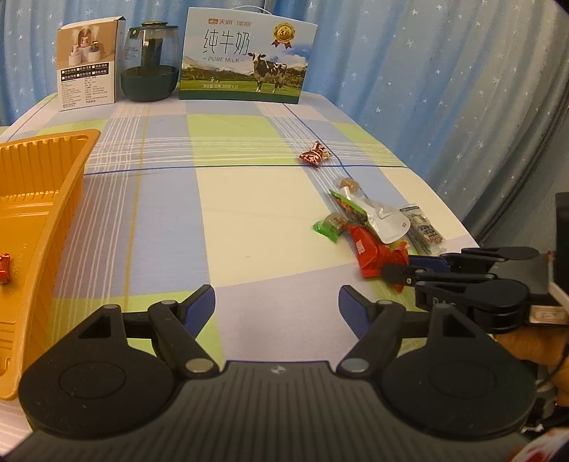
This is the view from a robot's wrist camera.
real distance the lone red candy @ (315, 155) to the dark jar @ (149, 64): 38.8 centimeters
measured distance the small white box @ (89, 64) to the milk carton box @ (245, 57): 32.6 centimeters
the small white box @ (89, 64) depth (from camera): 34.7 centimeters
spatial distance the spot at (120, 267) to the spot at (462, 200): 120.3 centimeters
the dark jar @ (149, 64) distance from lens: 42.1 centimeters
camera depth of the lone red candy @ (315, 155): 37.8 centimeters
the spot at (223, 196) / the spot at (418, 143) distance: 93.3 centimeters
